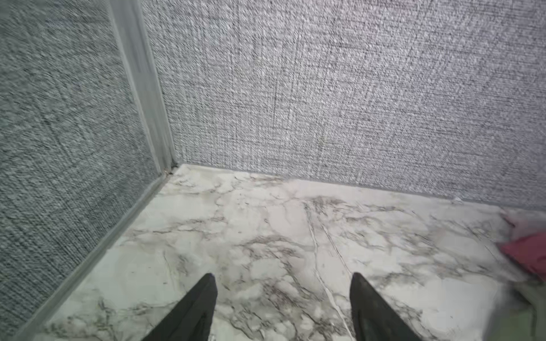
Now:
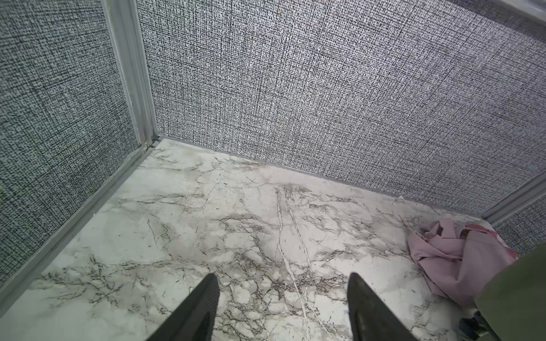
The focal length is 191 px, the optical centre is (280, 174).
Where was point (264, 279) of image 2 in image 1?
[304, 318]
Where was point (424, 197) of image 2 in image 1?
[488, 196]
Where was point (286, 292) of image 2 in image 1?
[334, 337]
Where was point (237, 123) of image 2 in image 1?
[254, 138]
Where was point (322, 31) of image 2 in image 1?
[338, 19]
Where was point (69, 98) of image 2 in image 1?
[84, 129]
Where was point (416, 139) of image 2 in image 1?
[467, 125]
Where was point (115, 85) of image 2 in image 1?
[131, 115]
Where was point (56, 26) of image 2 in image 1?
[68, 59]
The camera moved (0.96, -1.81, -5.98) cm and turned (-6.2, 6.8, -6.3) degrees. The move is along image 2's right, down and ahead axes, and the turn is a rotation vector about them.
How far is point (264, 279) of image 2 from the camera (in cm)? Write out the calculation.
Match in image 1: (304, 318)
Lens distortion: small, but non-square pixels can throw off triangulation
Depth by eye ≈ 34.8 cm
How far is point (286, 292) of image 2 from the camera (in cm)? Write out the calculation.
Match in image 1: (334, 337)
Lens distortion: small, but non-square pixels can throw off triangulation
Depth by eye ≈ 34.2 cm
